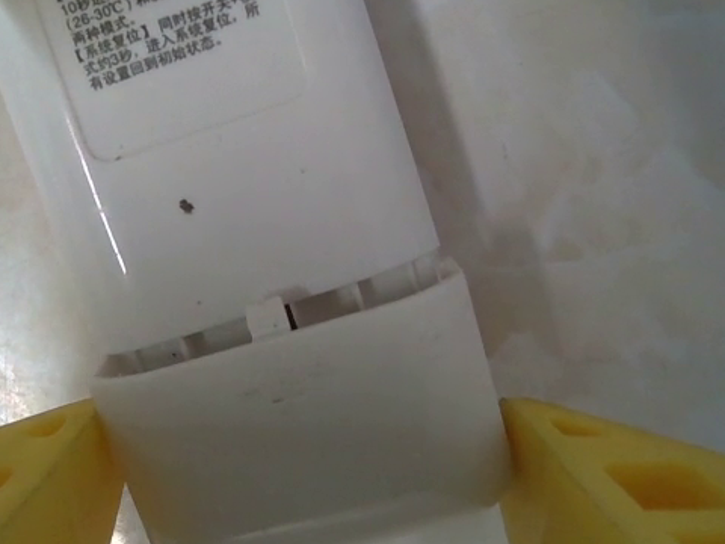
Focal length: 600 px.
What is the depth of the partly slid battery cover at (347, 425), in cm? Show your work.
Actual size ~ 5.5 cm
Edge pixels: (132, 491), (492, 382)
Size in pixels = sqrt((492 - 132)**2 + (491 - 382)**2) = 376 px
Distance = focal length * actual size / size in pixels = 600 * 5.5 / 376 = 8.8 cm
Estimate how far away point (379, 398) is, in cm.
8.2
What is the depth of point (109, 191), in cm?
8.1
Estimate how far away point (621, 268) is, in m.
0.103
